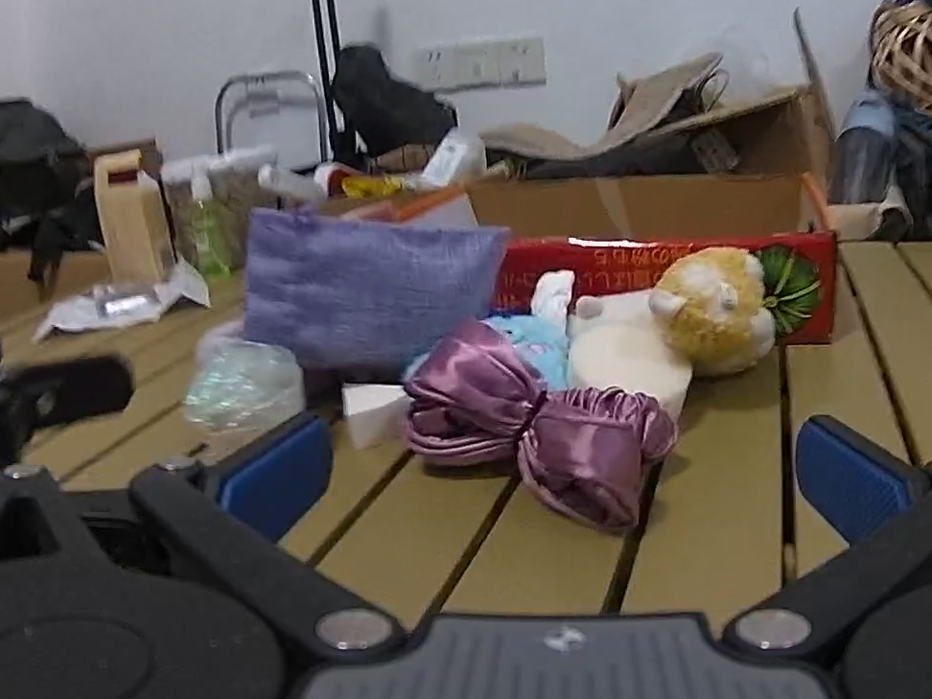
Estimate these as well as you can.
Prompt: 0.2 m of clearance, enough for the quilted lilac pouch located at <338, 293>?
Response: Yes.

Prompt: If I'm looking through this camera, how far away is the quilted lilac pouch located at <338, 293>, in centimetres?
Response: 34.7 cm.

